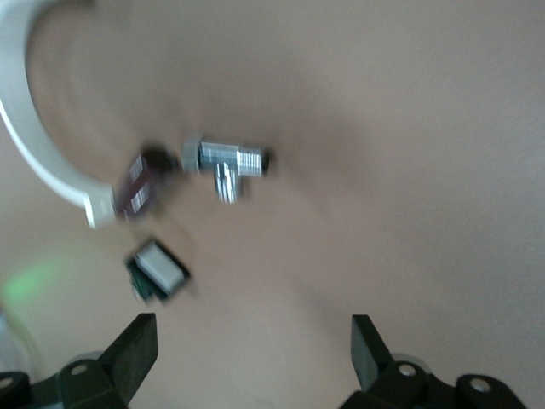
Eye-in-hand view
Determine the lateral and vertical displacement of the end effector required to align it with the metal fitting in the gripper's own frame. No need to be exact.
left by 2 centimetres and up by 9 centimetres
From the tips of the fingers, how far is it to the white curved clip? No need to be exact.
approx. 22 centimetres
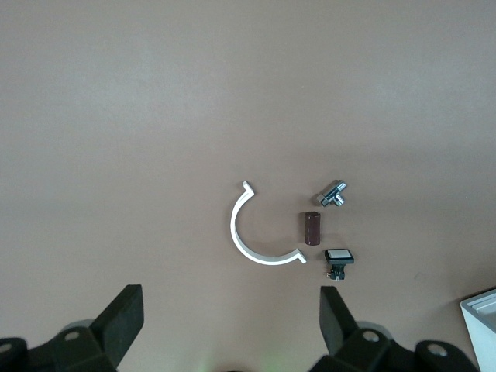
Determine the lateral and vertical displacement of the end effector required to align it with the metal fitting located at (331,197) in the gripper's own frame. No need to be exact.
right by 16 centimetres and up by 1 centimetre
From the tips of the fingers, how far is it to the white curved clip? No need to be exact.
approx. 44 centimetres
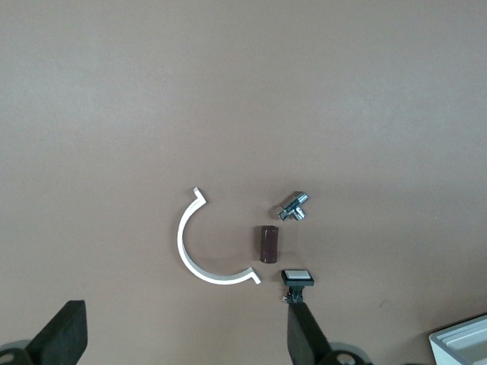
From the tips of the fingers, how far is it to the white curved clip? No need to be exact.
approx. 44 centimetres
